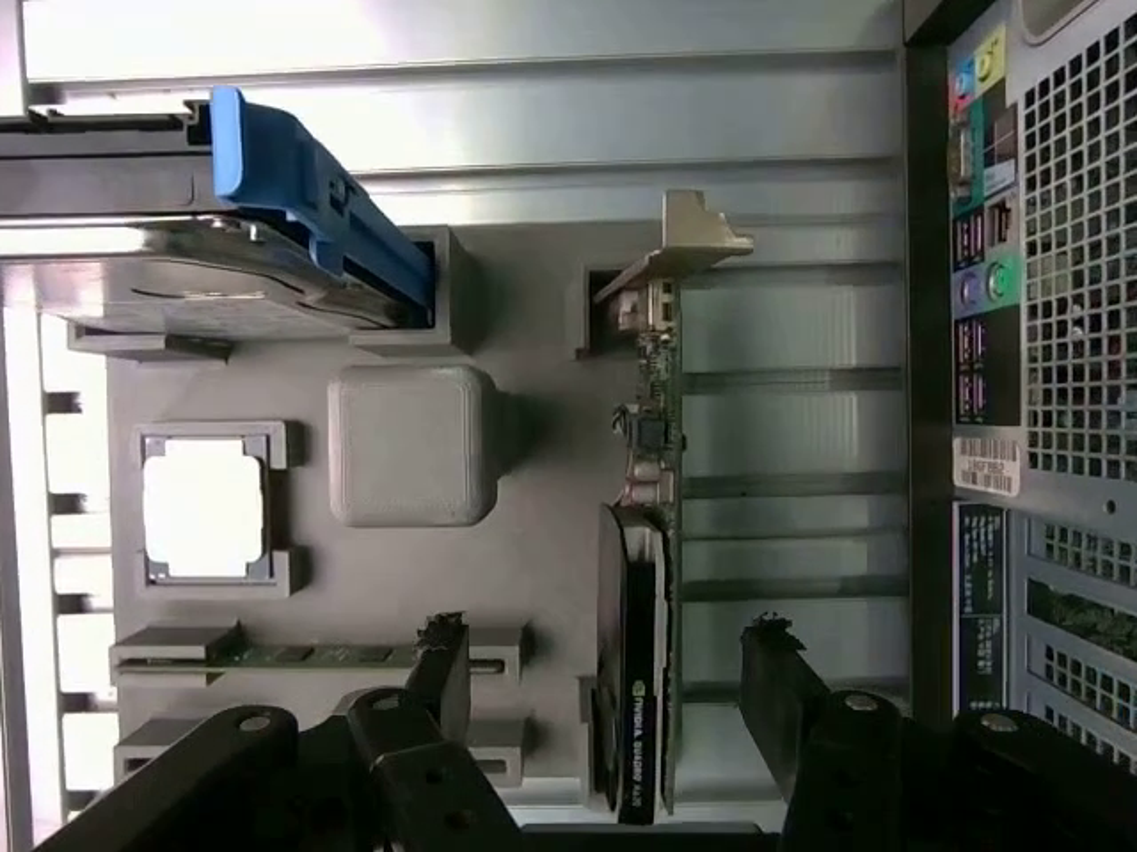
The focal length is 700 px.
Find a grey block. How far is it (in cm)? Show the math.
Location: (413, 444)
Edges: (329, 445), (496, 445)
Span in the image = 496 − 329 = 167 px
Real span ≈ 2.9 cm
Distance = focal length × real span / span in the image = 700 × 2.9 / 167 = 12.2 cm
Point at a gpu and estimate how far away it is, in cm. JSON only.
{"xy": [636, 666], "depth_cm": 18.8}
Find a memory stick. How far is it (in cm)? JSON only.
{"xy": [302, 654], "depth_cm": 25.3}
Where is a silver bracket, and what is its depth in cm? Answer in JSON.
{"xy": [690, 240], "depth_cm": 14.0}
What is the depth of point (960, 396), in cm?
24.2
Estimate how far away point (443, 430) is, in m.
0.12
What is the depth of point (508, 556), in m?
0.26
